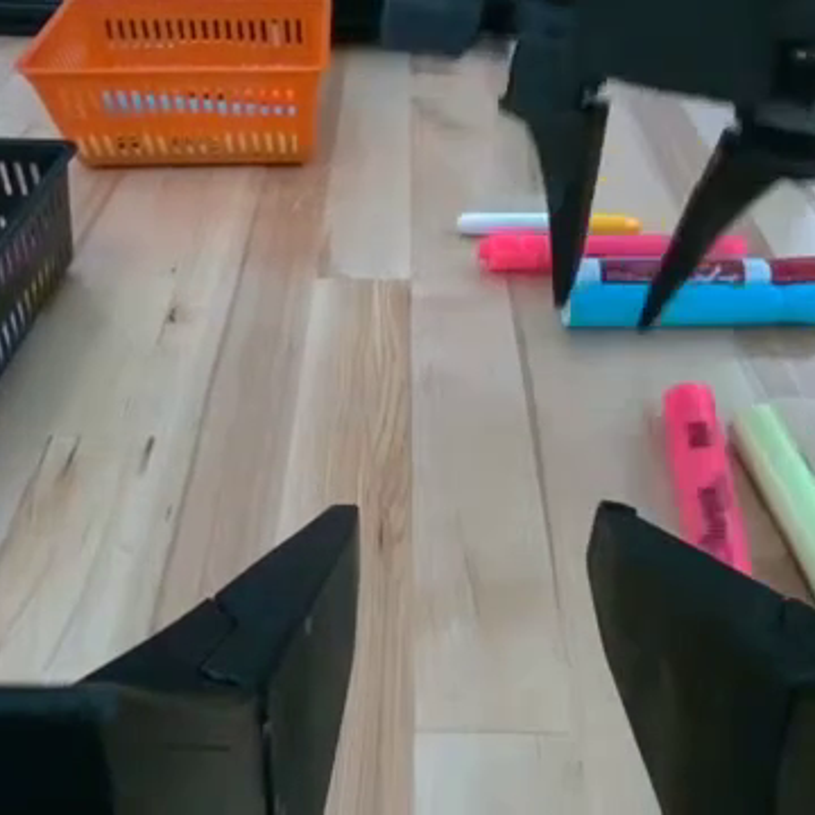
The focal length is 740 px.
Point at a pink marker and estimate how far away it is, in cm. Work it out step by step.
Location: (702, 474)
Edge pixels: (674, 487), (731, 476)
Size in the image = √((731 - 674)² + (487 - 476)²) = 58 px
Real size ≈ 1.8 cm
Depth = focal length × real size / size in the image = 740 × 1.8 / 58 = 23.0 cm
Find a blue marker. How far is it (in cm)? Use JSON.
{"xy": [702, 299], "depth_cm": 30.0}
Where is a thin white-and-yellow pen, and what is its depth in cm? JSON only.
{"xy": [501, 222], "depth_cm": 35.5}
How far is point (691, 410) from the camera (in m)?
0.253
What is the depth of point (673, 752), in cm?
8.0
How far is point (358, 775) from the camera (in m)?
0.186
